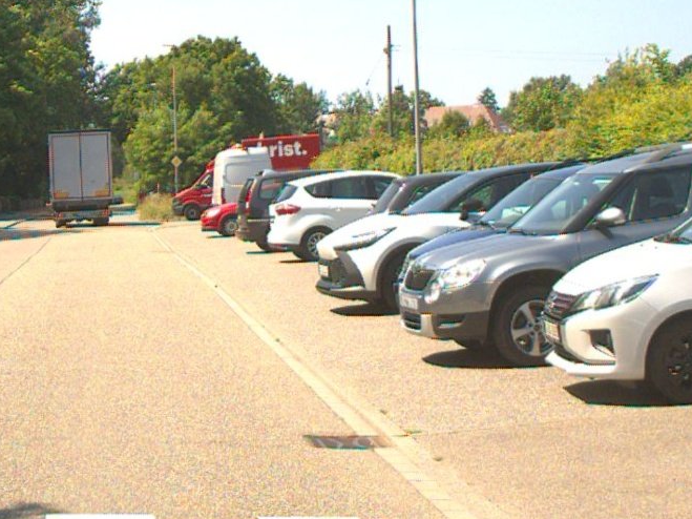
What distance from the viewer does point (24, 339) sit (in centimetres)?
1746

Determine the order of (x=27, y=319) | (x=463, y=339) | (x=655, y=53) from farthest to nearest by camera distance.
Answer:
1. (x=655, y=53)
2. (x=27, y=319)
3. (x=463, y=339)

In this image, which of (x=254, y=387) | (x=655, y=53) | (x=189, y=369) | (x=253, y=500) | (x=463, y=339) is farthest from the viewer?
(x=655, y=53)

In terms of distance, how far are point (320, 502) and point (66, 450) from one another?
6.70ft

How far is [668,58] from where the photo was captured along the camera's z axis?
2983 centimetres

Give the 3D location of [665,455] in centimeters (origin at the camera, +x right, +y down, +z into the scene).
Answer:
(173, 102, 968)

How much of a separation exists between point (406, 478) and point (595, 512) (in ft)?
4.78

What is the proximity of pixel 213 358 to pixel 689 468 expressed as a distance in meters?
7.22

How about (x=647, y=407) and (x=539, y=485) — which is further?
(x=647, y=407)

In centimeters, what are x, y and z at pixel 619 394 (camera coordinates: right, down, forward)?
(190, 90, 1234)

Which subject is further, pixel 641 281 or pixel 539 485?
pixel 641 281

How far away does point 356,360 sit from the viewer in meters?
15.5

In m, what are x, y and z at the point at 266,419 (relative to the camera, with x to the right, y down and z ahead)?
(-0.56, 1.06, 11.83)

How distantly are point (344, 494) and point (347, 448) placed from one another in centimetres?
168

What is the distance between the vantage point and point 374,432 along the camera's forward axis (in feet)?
37.7

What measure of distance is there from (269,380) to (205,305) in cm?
841

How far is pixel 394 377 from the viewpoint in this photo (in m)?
14.1

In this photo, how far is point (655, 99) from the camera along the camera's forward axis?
27983mm

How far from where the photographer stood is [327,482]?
9.41 meters

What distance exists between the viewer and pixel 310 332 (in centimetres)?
1828

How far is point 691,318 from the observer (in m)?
11.8

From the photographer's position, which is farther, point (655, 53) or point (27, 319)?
point (655, 53)

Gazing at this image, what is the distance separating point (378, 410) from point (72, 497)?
13.1ft
